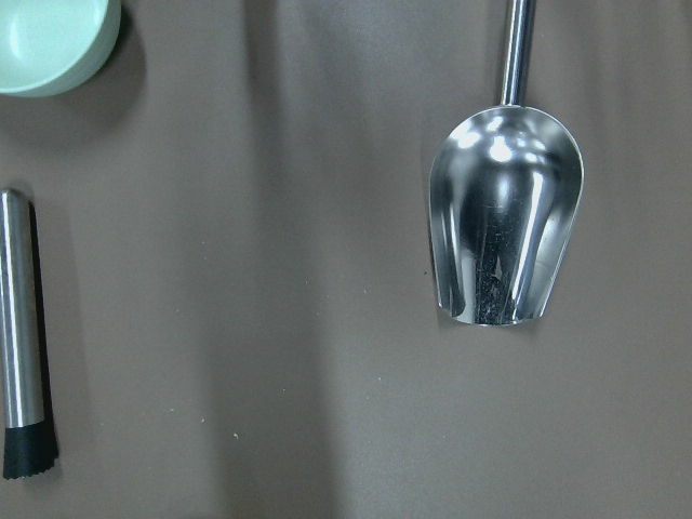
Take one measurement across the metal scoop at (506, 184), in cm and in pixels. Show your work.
Real span ≈ 17.6 cm
Edge pixels: (506, 50), (506, 323)
Span in the image = 323 − 50 = 273 px
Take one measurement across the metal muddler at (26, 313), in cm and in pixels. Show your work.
Real span ≈ 20.1 cm
Edge pixels: (24, 195), (30, 474)
Span in the image = √((30 − 24)² + (474 − 195)²) = 279 px
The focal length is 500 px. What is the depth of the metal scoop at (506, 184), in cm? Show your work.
Depth = focal length × real span / span in the image = 500 × 17.6 / 273 = 32.2 cm
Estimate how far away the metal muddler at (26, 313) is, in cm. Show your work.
Depth = focal length × real span / span in the image = 500 × 20.1 / 279 = 36.0 cm
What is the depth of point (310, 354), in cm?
36.2
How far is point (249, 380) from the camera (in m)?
0.365
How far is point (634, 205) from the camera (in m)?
0.349
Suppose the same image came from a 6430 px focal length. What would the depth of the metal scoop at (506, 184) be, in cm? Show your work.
Depth = focal length × real span / span in the image = 6430 × 17.6 / 273 = 414.5 cm
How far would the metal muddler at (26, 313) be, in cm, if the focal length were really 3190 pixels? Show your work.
Depth = focal length × real span / span in the image = 3190 × 20.1 / 279 = 229.8 cm
